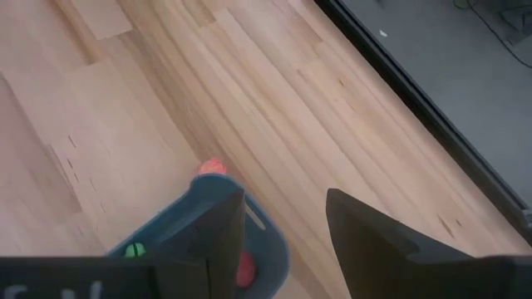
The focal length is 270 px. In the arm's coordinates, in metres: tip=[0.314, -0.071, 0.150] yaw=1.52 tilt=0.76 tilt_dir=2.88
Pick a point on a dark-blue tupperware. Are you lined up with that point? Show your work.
Dark-blue tupperware: at (270, 248)
Going straight down, the gripper lands at: (240, 233)
Gap right in the picture ≈ 0.023 m
Gap up in the picture ≈ -0.015 m
Picture right, in the arm's axes = (cos(yaw), sin(yaw)) = (cos(1.52), sin(1.52)) = (0.051, 0.999)
Picture up, in the arm's axes = (-sin(yaw), cos(yaw)) = (-0.999, 0.051)
Move = gap right × picture right + gap up × picture up = 0.023 × (0.051, 0.999) + (-0.015) × (-0.999, 0.051) = (0.016, 0.022) m
New position = tip + move = (0.314, -0.071) + (0.016, 0.022) = (0.330, -0.049) m
Length of the move = √(0.016² + 0.022²) = 0.027 m
Lined up (within 0.02 m)? 0.027 ≥ 0.02, so no
